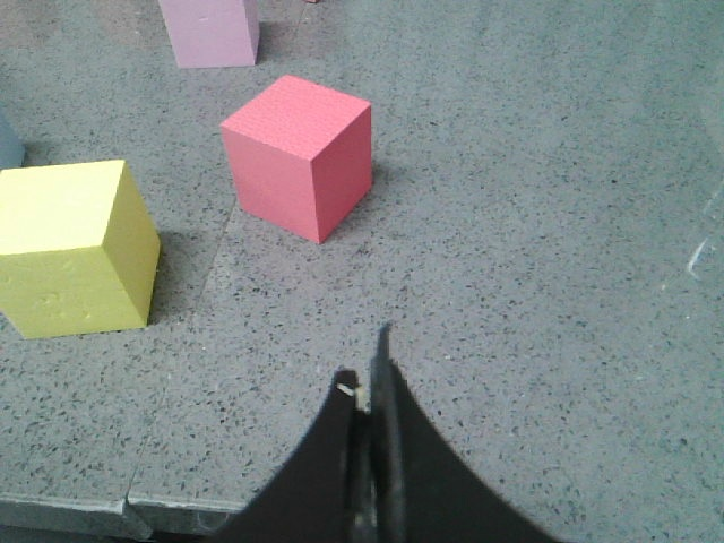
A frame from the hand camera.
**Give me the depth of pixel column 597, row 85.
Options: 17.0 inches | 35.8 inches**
17.0 inches

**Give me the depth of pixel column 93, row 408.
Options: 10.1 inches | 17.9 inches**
10.1 inches

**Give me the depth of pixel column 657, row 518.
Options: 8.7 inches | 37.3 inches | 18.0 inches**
8.7 inches

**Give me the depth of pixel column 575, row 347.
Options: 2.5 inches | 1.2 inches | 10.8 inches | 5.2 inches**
10.8 inches

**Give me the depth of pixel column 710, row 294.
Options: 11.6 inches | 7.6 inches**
11.6 inches

